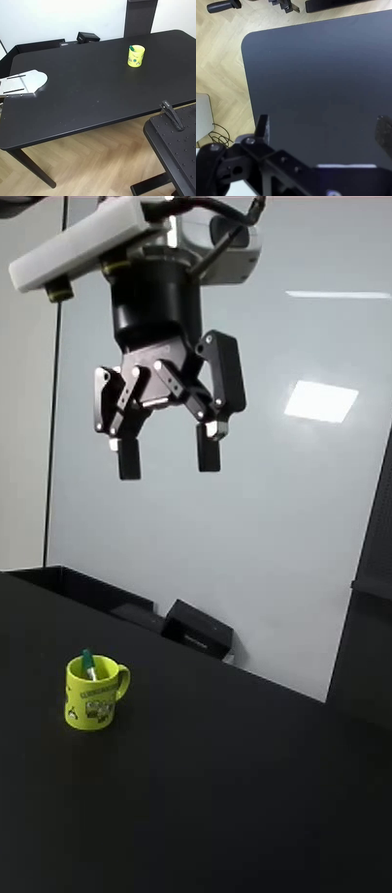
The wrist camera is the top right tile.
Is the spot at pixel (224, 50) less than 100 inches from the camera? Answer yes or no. yes
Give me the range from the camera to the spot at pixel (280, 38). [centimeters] 63.9 centimeters
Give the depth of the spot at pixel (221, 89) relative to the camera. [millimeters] 1592 millimeters
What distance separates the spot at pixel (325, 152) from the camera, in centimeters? 71.8 centimeters
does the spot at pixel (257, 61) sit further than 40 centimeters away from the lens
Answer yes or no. yes
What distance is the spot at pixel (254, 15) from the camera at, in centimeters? 136.3 centimeters
